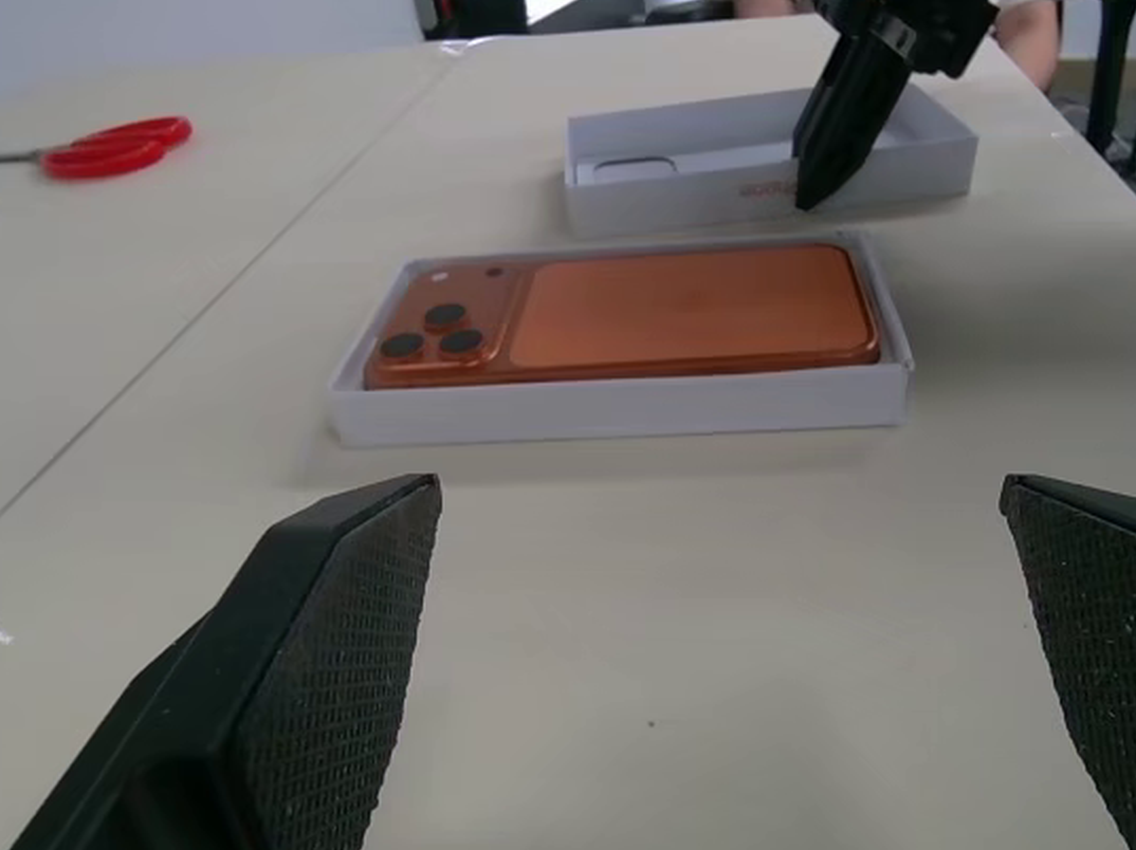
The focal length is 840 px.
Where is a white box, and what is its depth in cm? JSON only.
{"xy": [745, 170], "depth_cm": 35.2}
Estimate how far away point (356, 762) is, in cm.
7.5
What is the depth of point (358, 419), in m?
0.251
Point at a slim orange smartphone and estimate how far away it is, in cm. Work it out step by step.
Position in the image: (760, 307)
Edges: (383, 327), (871, 303)
Apparent span = sqrt((871 - 383)^2 + (327 - 303)^2) = 489 px
Actual span: about 15.7 cm
Depth = focal length * actual span / apparent span = 840 * 15.7 / 489 = 27.0 cm
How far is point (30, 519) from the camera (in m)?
0.244
